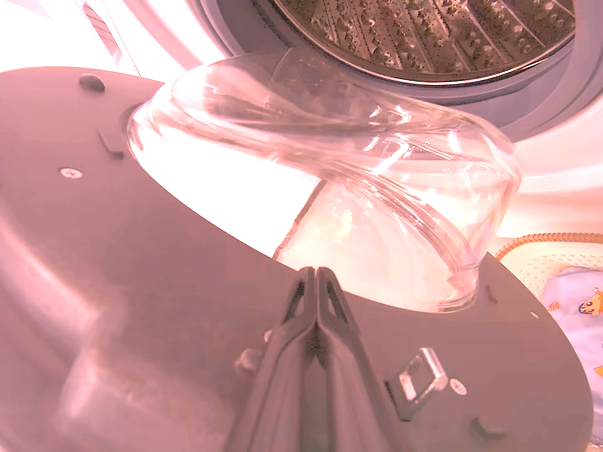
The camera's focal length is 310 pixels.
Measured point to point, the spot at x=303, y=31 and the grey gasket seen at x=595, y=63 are 0.33 m apart.
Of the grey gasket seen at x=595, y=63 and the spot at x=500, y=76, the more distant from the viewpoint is the spot at x=500, y=76.
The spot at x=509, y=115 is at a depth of 0.26 m.
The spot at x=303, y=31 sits 0.40 m from the camera.
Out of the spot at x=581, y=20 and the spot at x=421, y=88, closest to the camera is the spot at x=581, y=20.
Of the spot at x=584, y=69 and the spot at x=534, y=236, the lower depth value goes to the spot at x=584, y=69.
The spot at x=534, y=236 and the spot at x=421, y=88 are 0.26 m apart.
